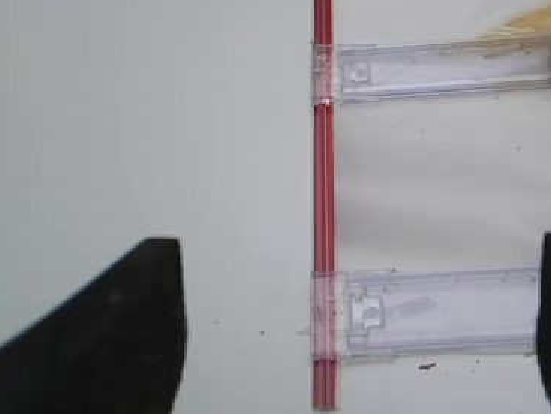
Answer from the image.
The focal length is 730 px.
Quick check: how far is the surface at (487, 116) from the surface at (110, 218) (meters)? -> I'd say 0.200 m.
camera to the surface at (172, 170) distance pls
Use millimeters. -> Estimated at 391 mm.
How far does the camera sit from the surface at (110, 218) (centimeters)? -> The depth is 38.5 cm.
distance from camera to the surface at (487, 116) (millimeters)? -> It's roughly 374 mm from the lens.
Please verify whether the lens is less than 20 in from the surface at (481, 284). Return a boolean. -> True
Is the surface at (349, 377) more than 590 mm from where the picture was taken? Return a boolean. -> False
